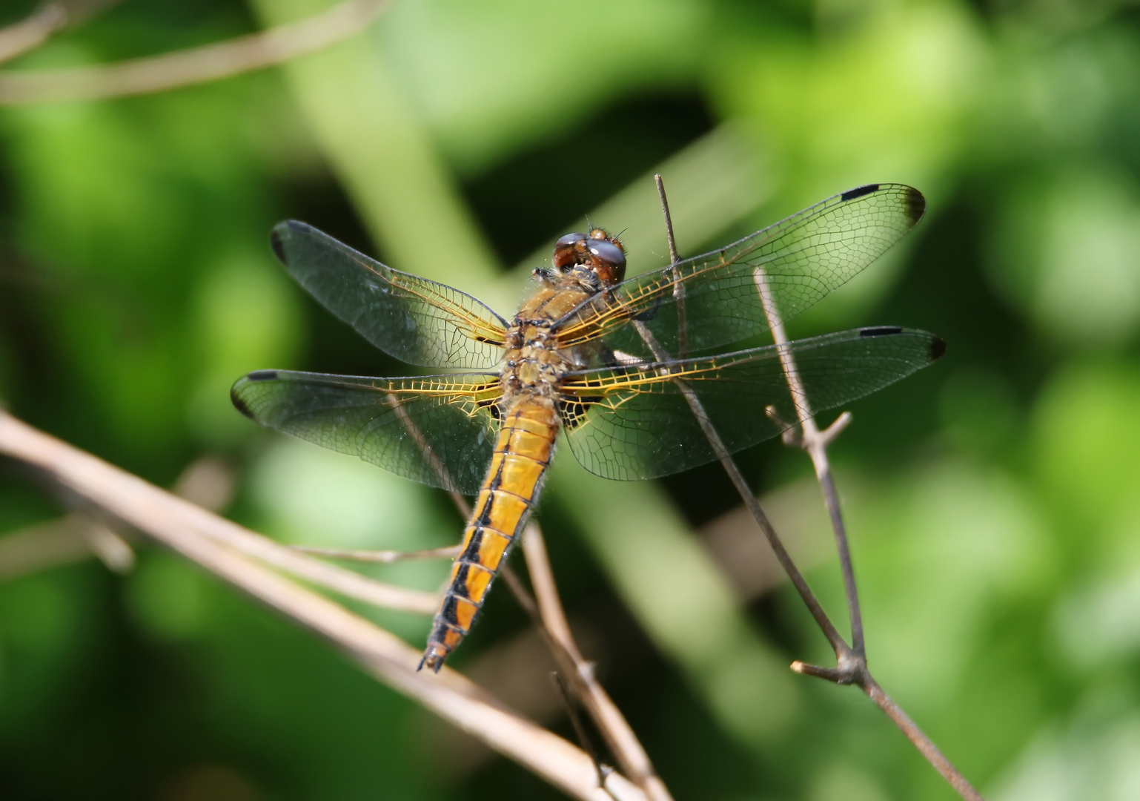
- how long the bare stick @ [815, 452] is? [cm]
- ~3.2cm.
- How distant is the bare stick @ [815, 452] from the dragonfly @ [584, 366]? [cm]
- ~3.9cm.
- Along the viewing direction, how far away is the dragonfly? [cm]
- ~15.9cm.
